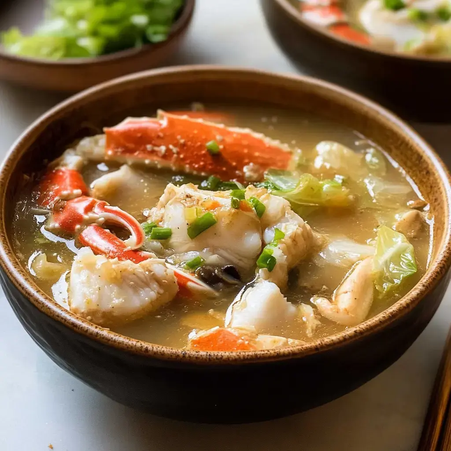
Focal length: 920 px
Q1. Can you see whether the crab leg meat at pixel 194,146 or the carrot piece at pixel 221,341 is farther from the camera?
A1. crab leg meat

Q2. width of the crab leg meat at pixel 194,146? In cm, please.
A2. 2

Q3. Which measures more along its longest side: the crab leg meat at pixel 194,146 or the chopped green onion at pixel 201,224?
A3. crab leg meat

Q4. I want to know how far the chopped green onion at pixel 201,224 is from the camera. In cm, please.
A4. 33

Q5. Measure the straight-line distance from the crab leg meat at pixel 194,146 to the white fish chunk at pixel 218,236. In cm, please.
A5. 6

Q6. How far off is the white fish chunk at pixel 218,236 from whoever took this picture? In cm, please.
A6. 33

